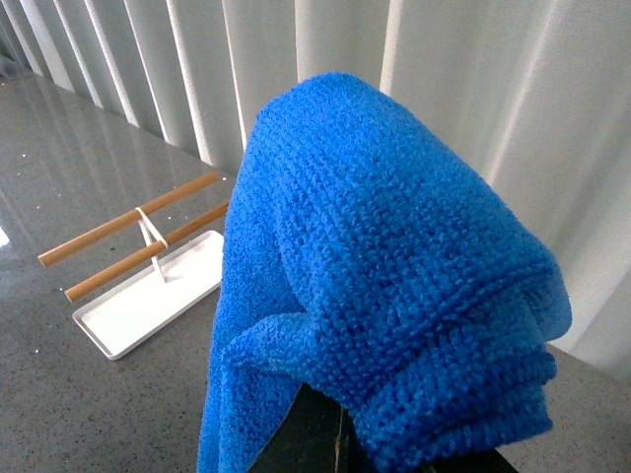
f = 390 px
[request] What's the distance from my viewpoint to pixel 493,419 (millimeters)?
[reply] 61 mm
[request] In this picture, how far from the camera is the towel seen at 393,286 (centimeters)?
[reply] 6.6 cm
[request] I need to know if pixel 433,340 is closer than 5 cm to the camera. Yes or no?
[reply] No
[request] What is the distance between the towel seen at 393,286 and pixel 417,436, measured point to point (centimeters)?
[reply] 2.3 cm
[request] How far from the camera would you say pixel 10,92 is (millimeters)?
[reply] 1230 mm
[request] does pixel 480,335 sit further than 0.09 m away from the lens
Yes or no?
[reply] No
